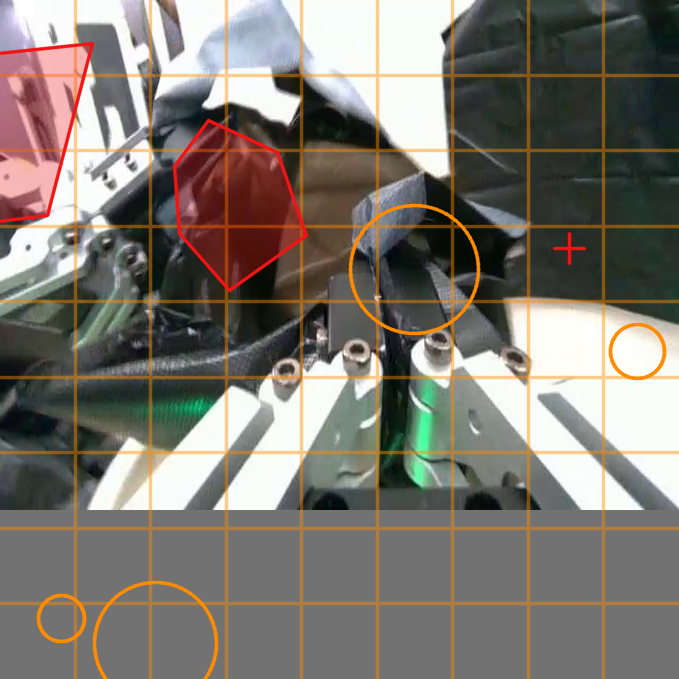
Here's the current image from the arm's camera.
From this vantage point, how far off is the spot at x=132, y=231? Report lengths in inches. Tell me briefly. Around 5.8 inches.
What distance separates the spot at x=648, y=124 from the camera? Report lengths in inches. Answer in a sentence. It's about 12.8 inches away.
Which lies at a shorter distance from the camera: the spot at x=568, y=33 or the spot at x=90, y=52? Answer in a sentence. The spot at x=568, y=33 sits closer.
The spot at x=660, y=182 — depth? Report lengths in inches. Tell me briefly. Looks like 13.0 inches.
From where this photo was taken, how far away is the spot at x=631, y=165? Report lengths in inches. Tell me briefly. Roughly 13.5 inches.
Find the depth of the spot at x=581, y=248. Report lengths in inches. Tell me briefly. Looks like 15.3 inches.
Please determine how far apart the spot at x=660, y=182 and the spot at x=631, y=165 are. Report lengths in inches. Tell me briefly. roughly 1.1 inches
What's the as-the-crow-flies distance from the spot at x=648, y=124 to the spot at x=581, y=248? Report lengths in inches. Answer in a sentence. It's about 4.3 inches.
